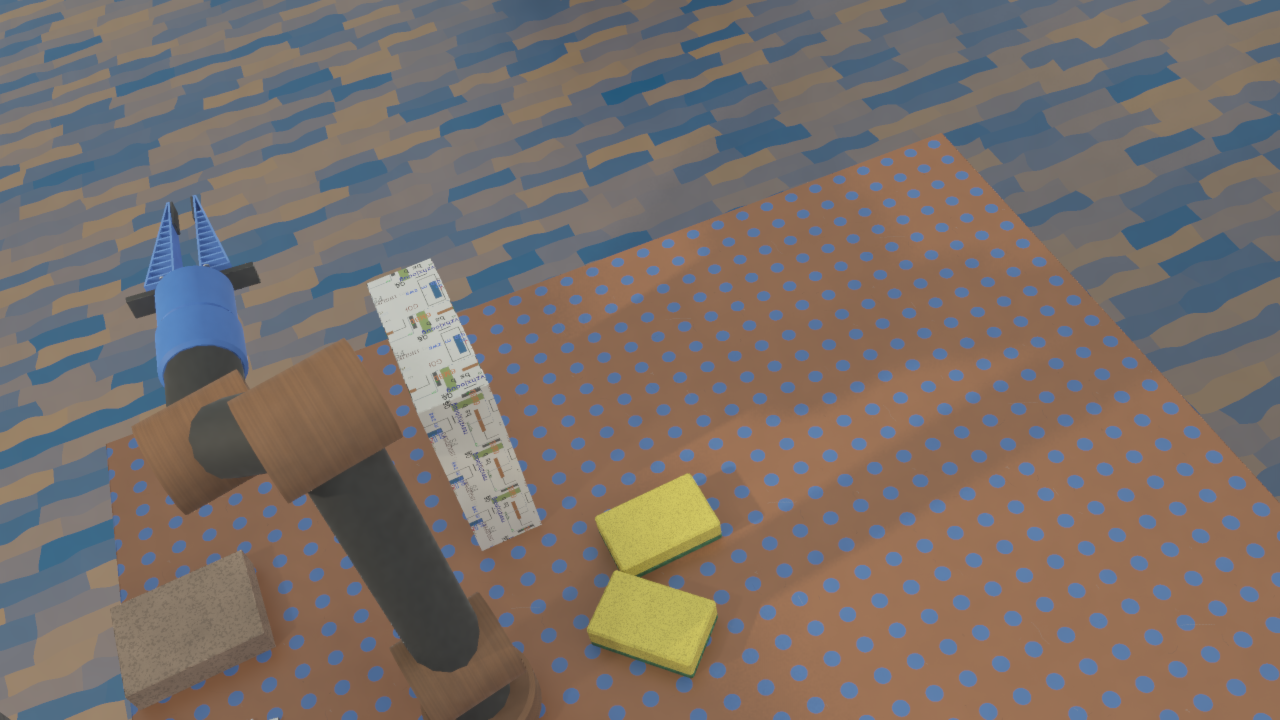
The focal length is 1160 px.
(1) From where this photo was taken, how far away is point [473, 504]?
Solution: Approximately 101.0 cm.
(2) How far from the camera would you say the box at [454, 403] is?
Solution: Approximately 91.0 cm.
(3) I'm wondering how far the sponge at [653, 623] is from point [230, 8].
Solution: Approximately 268.5 cm.
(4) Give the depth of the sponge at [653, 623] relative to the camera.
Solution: Approximately 96.7 cm.
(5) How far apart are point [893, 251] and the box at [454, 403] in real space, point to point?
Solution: Approximately 54.4 cm.
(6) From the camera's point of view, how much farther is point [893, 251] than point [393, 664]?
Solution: Approximately 22.6 cm.
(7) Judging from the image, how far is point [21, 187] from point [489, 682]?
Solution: Approximately 239.3 cm.
